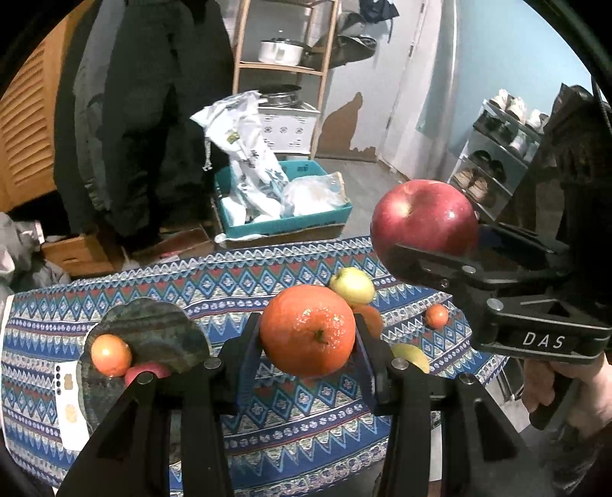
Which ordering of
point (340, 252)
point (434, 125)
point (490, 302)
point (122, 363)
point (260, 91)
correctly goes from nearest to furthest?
point (490, 302), point (122, 363), point (340, 252), point (260, 91), point (434, 125)

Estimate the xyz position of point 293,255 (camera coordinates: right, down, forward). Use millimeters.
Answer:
(-21, -4, 441)

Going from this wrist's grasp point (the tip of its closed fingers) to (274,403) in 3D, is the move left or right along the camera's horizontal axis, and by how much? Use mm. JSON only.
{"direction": "left", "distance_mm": 39}

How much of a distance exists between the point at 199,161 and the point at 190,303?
36.8 cm

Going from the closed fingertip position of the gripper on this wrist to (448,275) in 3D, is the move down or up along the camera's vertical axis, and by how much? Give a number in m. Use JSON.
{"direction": "up", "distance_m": 0.027}

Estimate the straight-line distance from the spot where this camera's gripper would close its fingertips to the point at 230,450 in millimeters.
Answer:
233

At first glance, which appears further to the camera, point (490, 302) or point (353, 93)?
point (353, 93)

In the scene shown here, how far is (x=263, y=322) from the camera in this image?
0.325 ft

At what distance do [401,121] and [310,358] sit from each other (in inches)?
78.07

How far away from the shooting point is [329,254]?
18.19 inches

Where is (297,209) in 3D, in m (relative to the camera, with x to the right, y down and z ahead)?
(-0.018, -0.127, 0.611)

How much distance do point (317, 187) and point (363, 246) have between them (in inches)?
8.90

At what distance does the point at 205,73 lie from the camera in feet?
1.342

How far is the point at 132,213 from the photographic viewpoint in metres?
0.452

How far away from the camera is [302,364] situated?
0.089 meters

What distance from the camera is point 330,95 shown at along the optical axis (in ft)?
4.352

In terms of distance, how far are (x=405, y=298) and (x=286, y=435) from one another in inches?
13.75

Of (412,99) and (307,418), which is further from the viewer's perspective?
(412,99)

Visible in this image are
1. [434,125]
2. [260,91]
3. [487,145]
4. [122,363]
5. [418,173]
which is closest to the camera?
[122,363]

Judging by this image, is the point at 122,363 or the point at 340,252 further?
the point at 340,252

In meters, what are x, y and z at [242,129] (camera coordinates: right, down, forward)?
(-0.161, -0.336, 0.531)

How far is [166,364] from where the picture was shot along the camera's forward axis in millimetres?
271

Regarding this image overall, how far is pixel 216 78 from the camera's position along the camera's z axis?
459mm

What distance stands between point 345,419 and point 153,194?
2.229 ft

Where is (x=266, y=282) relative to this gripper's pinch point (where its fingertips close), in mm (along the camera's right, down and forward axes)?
(-65, 8, 272)

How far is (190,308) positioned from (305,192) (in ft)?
1.399

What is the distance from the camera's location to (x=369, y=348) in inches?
3.29
